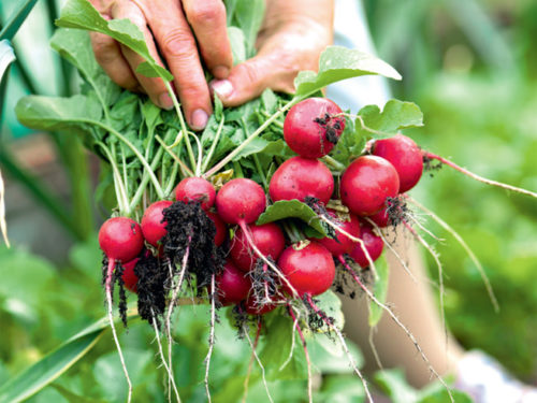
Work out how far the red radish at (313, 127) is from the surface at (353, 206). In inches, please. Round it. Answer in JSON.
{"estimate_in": 2}
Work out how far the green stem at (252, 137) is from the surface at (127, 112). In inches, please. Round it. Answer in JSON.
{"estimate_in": 4}
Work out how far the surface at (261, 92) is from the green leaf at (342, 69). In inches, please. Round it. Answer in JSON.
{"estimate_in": 3}
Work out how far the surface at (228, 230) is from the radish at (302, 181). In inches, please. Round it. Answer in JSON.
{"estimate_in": 2}
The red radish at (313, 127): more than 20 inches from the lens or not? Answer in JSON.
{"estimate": false}
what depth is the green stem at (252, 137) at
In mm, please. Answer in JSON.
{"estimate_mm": 425}
